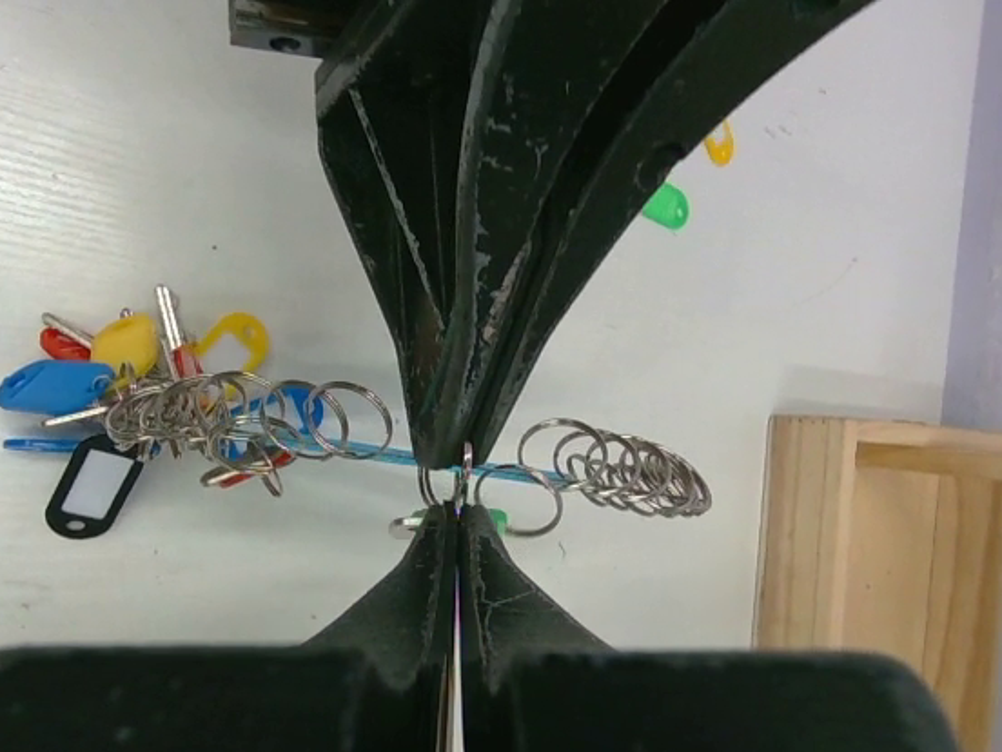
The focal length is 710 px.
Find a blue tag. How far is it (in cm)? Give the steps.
Pixel: (46, 385)
Edge pixels: (54, 360), (54, 415)
Span in pixels = 415 - 360 = 55 px
True span ≈ 1.8 cm
Depth = focal length * true span / span in pixels = 710 * 1.8 / 55 = 23.2 cm
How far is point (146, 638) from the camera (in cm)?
26.9
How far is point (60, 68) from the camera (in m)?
0.243
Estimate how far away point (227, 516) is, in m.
0.282
